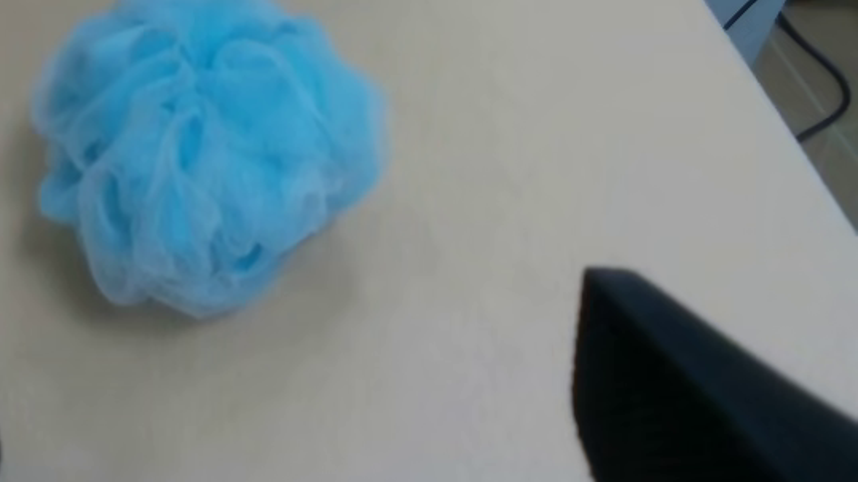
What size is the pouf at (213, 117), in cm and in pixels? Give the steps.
Real size ≈ 12.5 cm
Endpoints: (80, 240), (315, 24)
Size in pixels = √((315 − 80)² + (240 − 24)²) = 319 px
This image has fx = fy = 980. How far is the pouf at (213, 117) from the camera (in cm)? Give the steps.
Distance = focal length × real size ÷ size in pixels = 980 × 12.5 ÷ 319 = 38.4 cm
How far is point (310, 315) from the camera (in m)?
0.415
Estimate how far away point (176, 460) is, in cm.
38.0
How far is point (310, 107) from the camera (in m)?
0.369
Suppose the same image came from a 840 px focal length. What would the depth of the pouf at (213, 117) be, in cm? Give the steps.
Distance = focal length × real size ÷ size in pixels = 840 × 12.5 ÷ 319 = 32.9 cm
